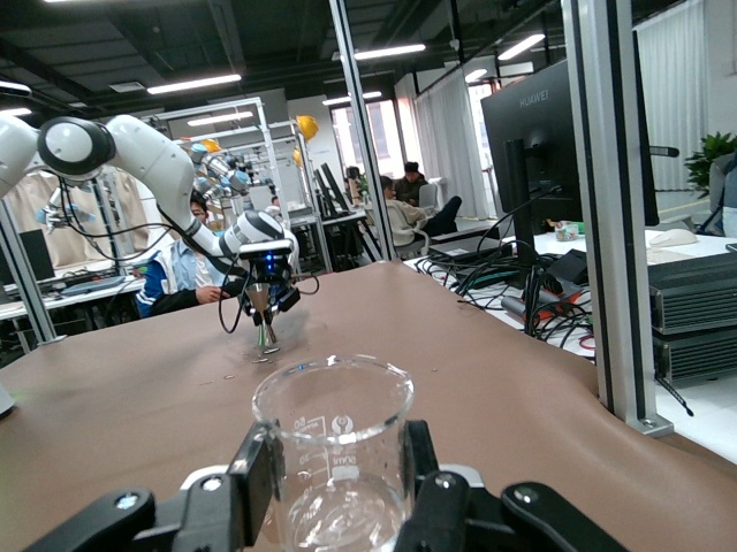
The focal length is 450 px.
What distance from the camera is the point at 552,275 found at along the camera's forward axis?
84.2 centimetres

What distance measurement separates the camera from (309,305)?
1.204 meters

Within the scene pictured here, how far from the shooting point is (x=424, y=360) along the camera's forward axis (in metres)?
0.720

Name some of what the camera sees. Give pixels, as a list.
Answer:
- clear cup (334, 443)

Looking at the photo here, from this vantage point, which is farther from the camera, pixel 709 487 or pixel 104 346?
pixel 104 346

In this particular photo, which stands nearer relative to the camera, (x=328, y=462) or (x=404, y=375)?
(x=328, y=462)

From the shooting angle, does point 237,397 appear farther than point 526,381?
Yes

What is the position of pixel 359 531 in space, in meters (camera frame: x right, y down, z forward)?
(-0.004, 0.077, 0.135)

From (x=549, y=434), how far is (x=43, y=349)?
4.821 ft

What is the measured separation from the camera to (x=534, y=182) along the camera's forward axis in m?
1.026

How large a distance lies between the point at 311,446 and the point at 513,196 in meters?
0.944

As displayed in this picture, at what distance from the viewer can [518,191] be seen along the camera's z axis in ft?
3.187

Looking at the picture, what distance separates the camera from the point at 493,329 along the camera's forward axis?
2.586 feet

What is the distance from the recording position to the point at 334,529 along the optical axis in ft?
0.439

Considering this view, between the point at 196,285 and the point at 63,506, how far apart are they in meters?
1.754

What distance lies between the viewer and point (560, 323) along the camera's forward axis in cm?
73.0

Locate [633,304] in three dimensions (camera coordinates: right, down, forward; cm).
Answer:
(25.4, 2.5, 42.9)

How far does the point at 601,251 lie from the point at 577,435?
0.194 metres
